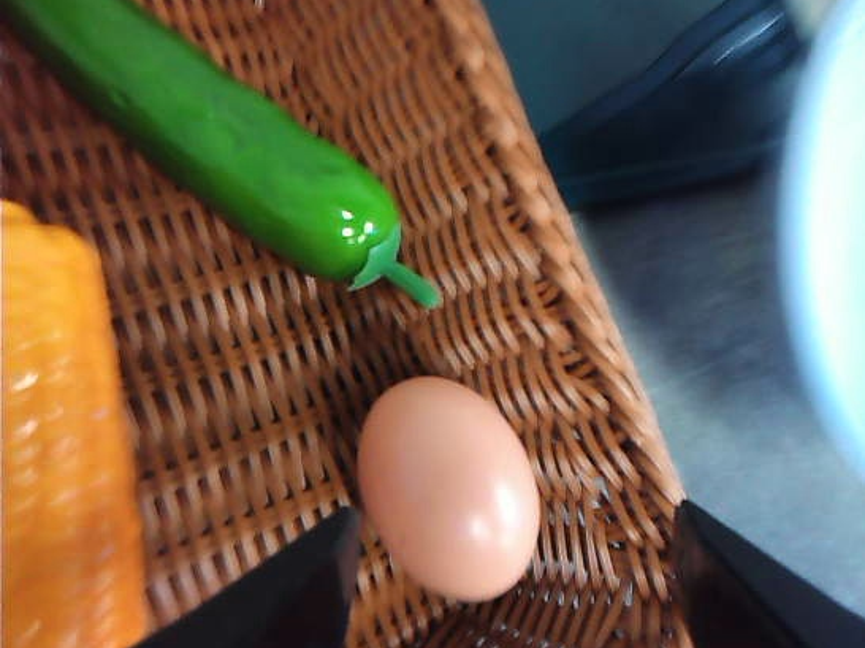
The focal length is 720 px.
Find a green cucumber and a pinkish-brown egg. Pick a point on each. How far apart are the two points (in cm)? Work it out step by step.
Green cucumber: pixel (206, 122), depth ≈ 17.6 cm
Pinkish-brown egg: pixel (447, 488), depth ≈ 17.6 cm
Difference in the image plane ≈ 10.7 cm
Depth difference = 17.6 - 17.6 = 0.0 cm
Distance = √(difference in the image plane² + depth difference²) = √(10.7² + 0.0²) = 10.7 cm
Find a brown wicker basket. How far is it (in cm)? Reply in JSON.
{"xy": [541, 273], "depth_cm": 19.8}
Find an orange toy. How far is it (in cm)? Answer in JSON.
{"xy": [56, 479], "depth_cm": 13.2}
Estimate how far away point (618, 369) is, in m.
0.20
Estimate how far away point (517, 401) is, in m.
0.21
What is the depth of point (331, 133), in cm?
21.9
